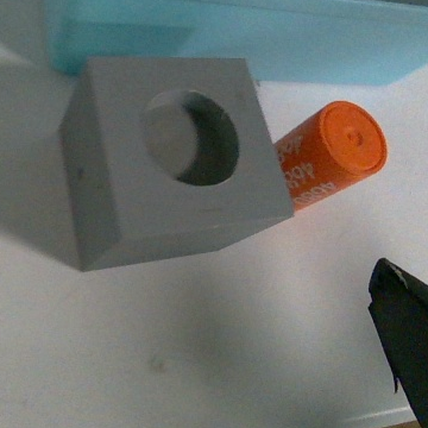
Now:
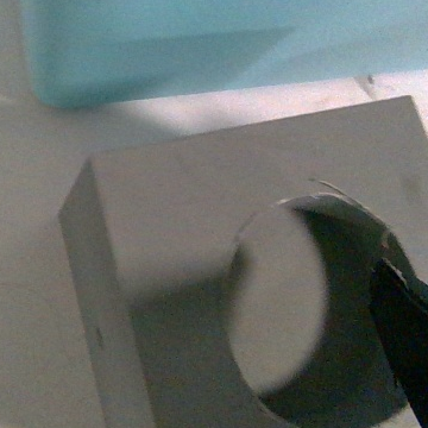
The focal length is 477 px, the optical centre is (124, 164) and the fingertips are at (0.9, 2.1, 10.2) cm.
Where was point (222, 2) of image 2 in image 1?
[160, 6]
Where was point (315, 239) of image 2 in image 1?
[194, 123]
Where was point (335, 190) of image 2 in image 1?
[201, 91]
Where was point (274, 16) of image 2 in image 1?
[185, 18]
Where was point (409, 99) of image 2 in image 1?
[244, 60]
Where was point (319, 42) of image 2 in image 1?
[212, 40]
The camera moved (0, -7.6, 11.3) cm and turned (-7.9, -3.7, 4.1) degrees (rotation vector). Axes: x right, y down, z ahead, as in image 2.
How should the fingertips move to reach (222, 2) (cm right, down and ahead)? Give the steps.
In image 1: (160, 6)
Lens distortion: small
Without the rotation = (160, 6) rotated by (7.9, 3.7, -4.1) degrees = (180, -76)
Parallax in y = -76 - 2 = -78 px
Pixels from centre = -76 - 164 = -240 px
Depth = (focal length * move down - pixels from centre * move ahead) / parallax = (477 * (-7.6) - (-240) * 11.3) / (-78) = (-3625.2 - (-2712)) / (-78) = -913.2 / (-78) = 11.7 cm
Right of the camera = (x - centre x) * depth / focal length = (222 - 124) * 11.7 / 477 = 2.4 cm
Down from the camera = (y - centre y) * depth / focal length = (2 - 164) * 11.7 / 477 = -4.0 cm
Offset = (right, down, depth) - fingertips = (2.4, -4.0, 11.7) - (0.9, 2.1, 10.2) = (1.5, -6.1, 1.5) cm
Between the fingers? no
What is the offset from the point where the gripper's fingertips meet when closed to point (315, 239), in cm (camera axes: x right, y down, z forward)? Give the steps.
In image 1: (194, 123)
Lens distortion: small
Without the rotation = (194, 123) rotated by (7.9, 3.7, -4.1) degrees = (222, 48)
Parallax in y = 48 - 239 = -191 px
Pixels from centre = 48 - 164 = -116 px
Depth = (focal length * move down - pixels from centre * move ahead) / parallax = (477 * (-7.6) - (-116) * 11.3) / (-191) = (-3625.2 - (-1310.8)) / (-191) = -2314.4 / (-191) = 12.1 cm
Right of the camera = (x - centre x) * depth / focal length = (315 - 124) * 12.1 / 477 = 4.8 cm
Down from the camera = (y - centre y) * depth / focal length = (239 - 164) * 12.1 / 477 = 1.9 cm
Offset = (right, down, depth) - fingertips = (4.8, 1.9, 12.1) - (0.9, 2.1, 10.2) = (3.9, -0.2, 1.9) cm
Between the fingers? no
